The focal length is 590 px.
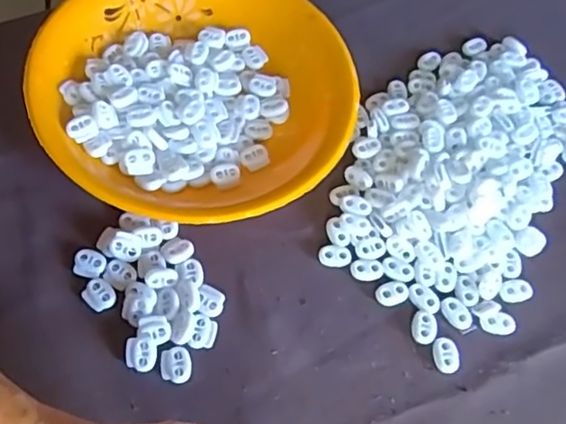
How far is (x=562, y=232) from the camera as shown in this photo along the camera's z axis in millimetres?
475

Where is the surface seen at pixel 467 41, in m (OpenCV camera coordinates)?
(0.159, -0.151, 0.552)

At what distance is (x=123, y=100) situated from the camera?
42.6cm

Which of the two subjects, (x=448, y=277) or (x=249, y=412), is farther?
(x=448, y=277)

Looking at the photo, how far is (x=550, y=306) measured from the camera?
1.460 ft

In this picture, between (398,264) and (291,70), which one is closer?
(398,264)

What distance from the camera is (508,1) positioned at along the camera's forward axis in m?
0.59

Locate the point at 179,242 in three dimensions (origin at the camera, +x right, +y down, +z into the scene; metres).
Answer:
(-0.073, 0.021, 0.407)

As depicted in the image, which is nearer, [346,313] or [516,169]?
[346,313]

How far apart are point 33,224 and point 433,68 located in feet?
1.16

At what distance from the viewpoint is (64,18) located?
44.5cm

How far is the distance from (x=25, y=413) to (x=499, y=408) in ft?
0.97

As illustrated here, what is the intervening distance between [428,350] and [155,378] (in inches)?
7.15

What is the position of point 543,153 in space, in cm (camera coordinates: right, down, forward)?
(20.0, -4.6, 49.9)

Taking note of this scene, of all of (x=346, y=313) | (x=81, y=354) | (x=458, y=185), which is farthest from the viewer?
(x=458, y=185)

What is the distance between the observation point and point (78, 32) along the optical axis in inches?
17.83

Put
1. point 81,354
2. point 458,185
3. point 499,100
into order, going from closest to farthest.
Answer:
point 81,354
point 458,185
point 499,100

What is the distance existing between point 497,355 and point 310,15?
293 mm

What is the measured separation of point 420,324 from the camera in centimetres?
41.6

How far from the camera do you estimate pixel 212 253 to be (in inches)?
16.22

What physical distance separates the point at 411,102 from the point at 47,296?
1.064 feet

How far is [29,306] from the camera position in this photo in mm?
374

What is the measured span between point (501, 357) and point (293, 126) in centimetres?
21.6
